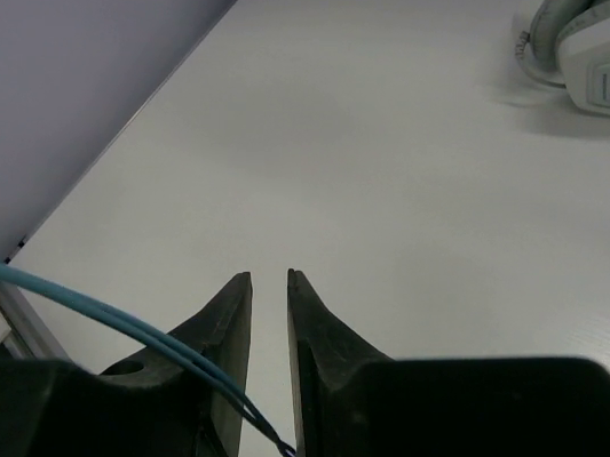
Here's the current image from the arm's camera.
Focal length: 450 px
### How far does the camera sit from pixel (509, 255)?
34.2 centimeters

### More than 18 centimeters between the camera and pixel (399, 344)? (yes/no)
yes

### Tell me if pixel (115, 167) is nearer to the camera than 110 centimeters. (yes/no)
yes

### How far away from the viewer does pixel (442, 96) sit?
44.8 centimeters

